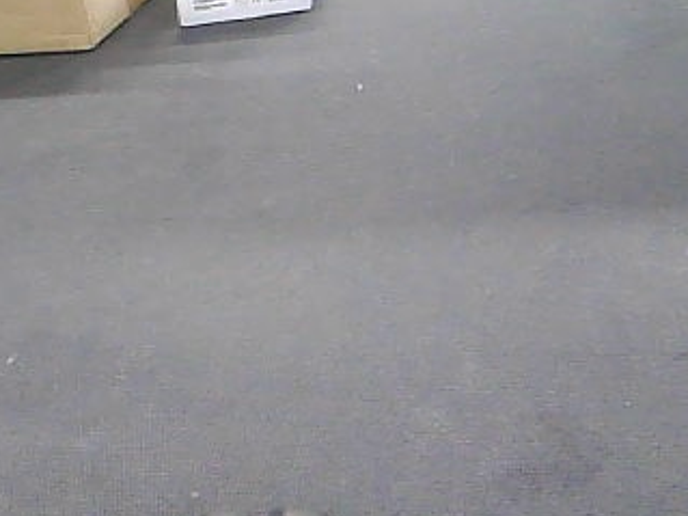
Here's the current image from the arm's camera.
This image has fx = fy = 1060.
**How far does the spot at (x=5, y=316) lie from the point of view of this shot, in mm?**
~670 mm.

**The spot at (x=231, y=22) to the spot at (x=139, y=247), how far, in mm?**
~466 mm.

**Distance from camera: which is greater, the spot at (x=428, y=368) or the spot at (x=231, y=22)?**
The spot at (x=231, y=22).

**Estimate depth: the spot at (x=139, y=247). Report lengths in mm.**
~732 mm.

**The spot at (x=406, y=175) and the spot at (x=397, y=422): which is further from the camera?**
The spot at (x=406, y=175).

